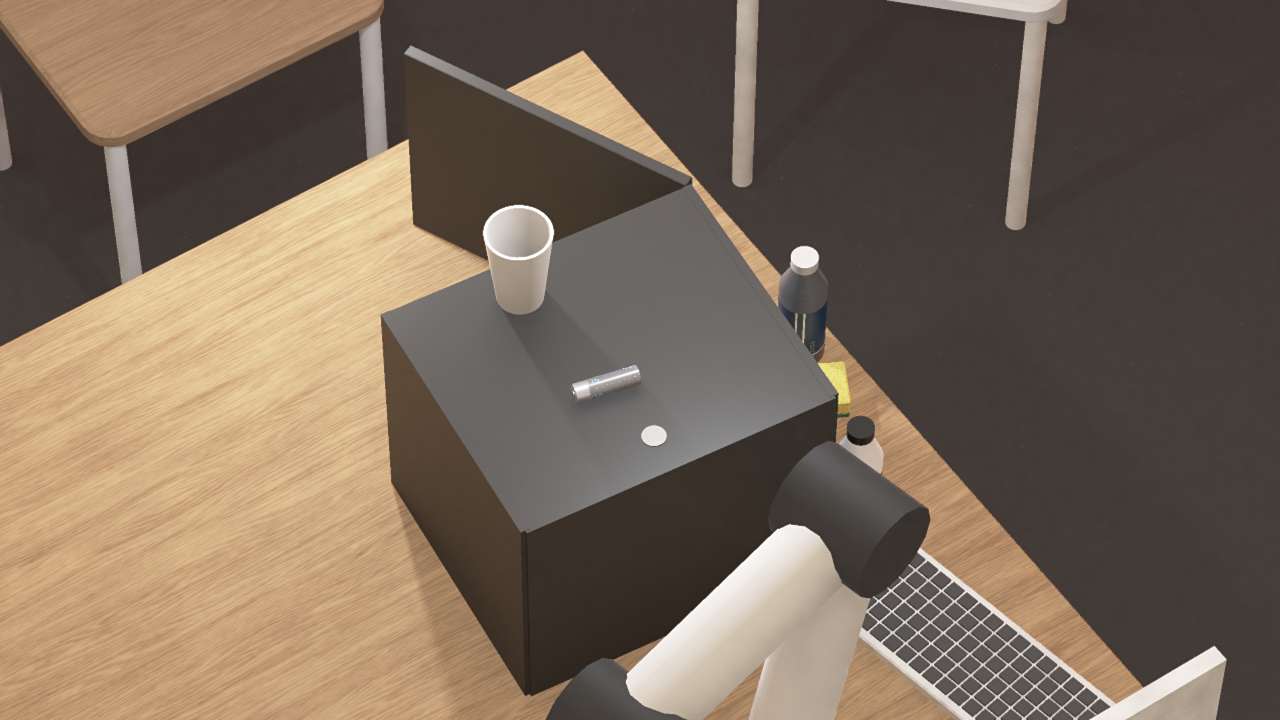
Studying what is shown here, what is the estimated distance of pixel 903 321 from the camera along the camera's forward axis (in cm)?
650.1

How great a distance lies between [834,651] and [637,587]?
0.43m

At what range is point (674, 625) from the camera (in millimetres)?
5125

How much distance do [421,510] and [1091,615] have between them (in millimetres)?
1328

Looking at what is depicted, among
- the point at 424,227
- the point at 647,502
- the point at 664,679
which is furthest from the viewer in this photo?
the point at 424,227

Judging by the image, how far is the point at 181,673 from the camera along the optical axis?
5101mm

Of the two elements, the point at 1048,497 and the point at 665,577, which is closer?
the point at 665,577

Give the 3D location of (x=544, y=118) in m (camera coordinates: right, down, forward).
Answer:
(-0.102, -0.259, 5.174)

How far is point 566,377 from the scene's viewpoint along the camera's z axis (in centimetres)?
496.5

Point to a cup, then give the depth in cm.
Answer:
[519,256], 501.7 cm

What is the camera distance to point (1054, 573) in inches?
246.19

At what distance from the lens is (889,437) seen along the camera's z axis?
5291mm

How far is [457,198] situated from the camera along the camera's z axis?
5.38 meters

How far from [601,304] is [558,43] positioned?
181.7 cm

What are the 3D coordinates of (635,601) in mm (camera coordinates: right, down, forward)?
(-5, 252, 5049)

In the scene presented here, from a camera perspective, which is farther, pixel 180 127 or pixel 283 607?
pixel 180 127

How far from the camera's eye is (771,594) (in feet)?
14.89

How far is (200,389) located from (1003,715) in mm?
969

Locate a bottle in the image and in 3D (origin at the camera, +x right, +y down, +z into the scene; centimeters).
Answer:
(805, 299), at (18.0, -6.6, 525.4)
